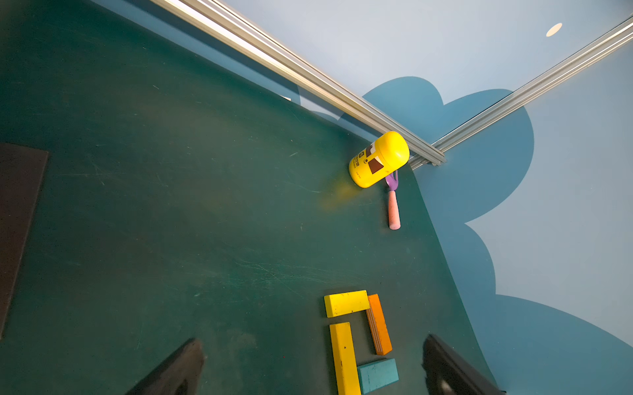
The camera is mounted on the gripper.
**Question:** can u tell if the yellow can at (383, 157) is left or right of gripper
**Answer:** Right

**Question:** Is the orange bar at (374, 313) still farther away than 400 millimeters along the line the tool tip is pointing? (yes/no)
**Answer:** No

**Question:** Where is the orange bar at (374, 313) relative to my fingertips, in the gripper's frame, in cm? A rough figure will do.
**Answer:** 10 centimeters right, 22 centimeters down, 19 centimeters forward

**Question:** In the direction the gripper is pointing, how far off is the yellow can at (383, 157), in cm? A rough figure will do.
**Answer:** Approximately 36 centimeters

